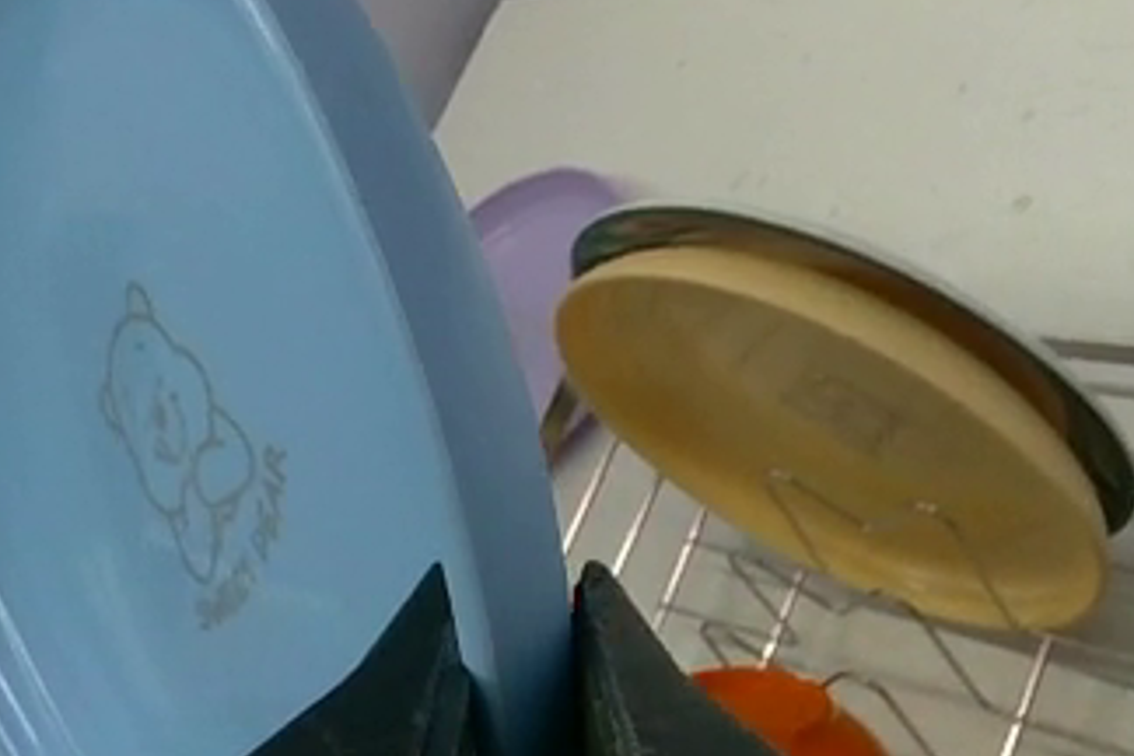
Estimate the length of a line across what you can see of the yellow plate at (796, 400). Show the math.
Actual size ≈ 18.1 cm
Edge pixels: (565, 294), (1104, 563)
Size in the image = √((1104 - 565)² + (563 - 294)²) = 602 px
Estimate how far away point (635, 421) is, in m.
0.514
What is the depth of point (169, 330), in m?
0.197
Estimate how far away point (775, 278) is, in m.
0.378
